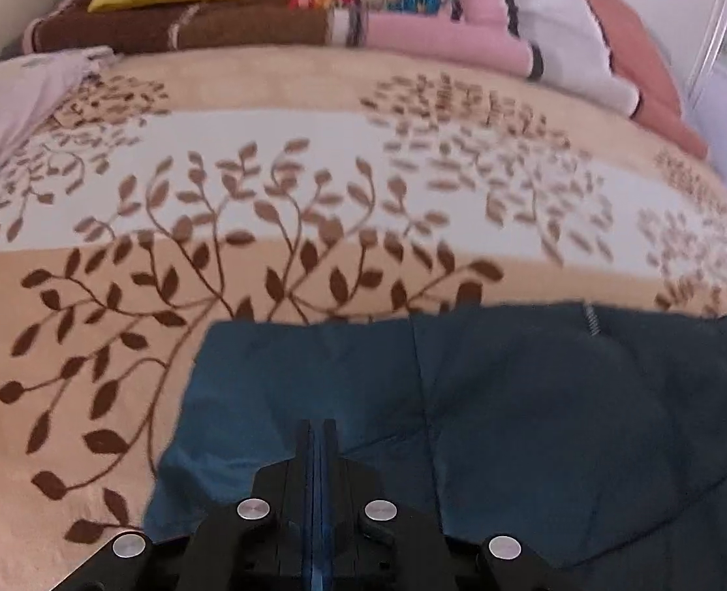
- How far does the dark blue padded jacket at (551, 428) lie from the point of view of this shot?
[1] 4 inches
[2] 6 inches
- [2] 6 inches
- how far away is the point at (171, 176) from the camera in this shot
[1] 28 inches
[2] 13 inches
- [2] 13 inches
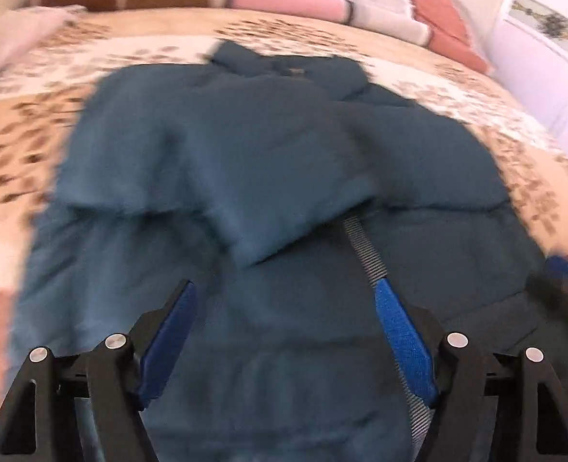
- How far does the sleeve at (291, 214) lie from the point of view of this shot?
[1] 2 inches
[2] 4 inches
[3] 13 inches
[4] 8 inches
- [4] 8 inches
- how far away is the point at (400, 317) from the camera in this shot
[1] 6 inches
[2] 2 inches
[3] 4 inches
- [3] 4 inches
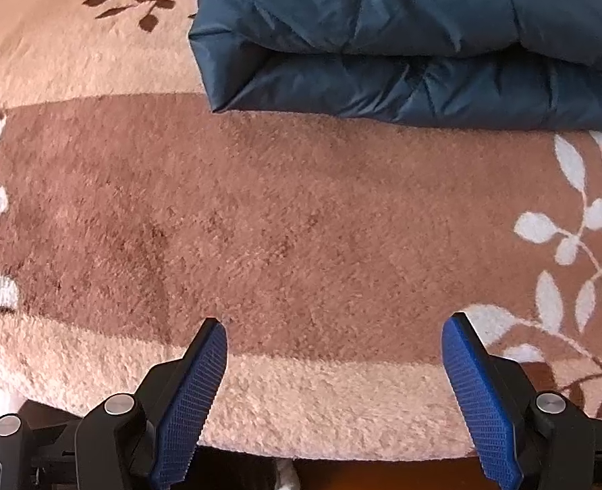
- How far does the point at (330, 411) lie from the point of view of this shot?
[1] 4 inches
[2] 6 inches
- [2] 6 inches
- how far away is the point at (524, 288) from the camera in this shot
[1] 6 inches
[2] 12 inches
- [1] 6 inches
